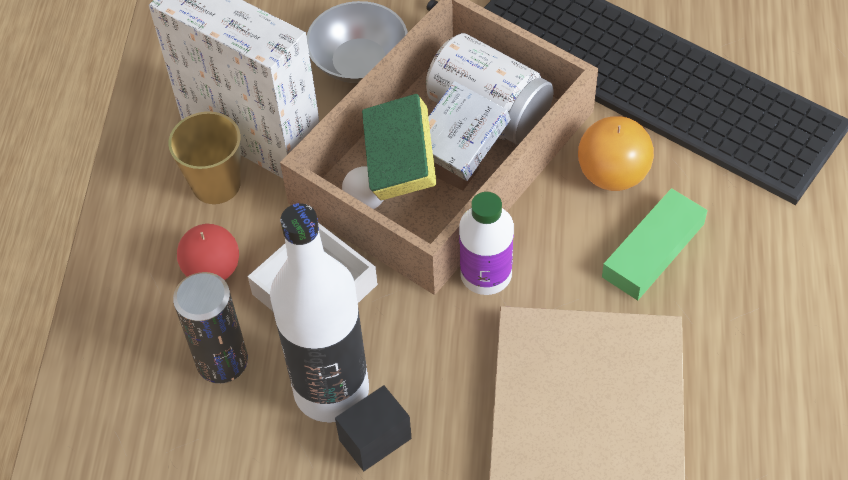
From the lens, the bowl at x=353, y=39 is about one hundred sixty-four centimetres away.
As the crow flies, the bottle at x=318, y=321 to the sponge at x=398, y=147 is twenty-nine centimetres.
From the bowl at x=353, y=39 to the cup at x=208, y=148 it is twenty-four centimetres.
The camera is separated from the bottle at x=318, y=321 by one hundred twenty-one centimetres.
